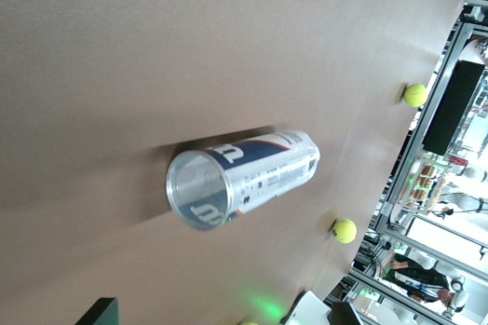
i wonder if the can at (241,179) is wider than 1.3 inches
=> yes
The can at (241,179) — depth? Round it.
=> around 13 inches
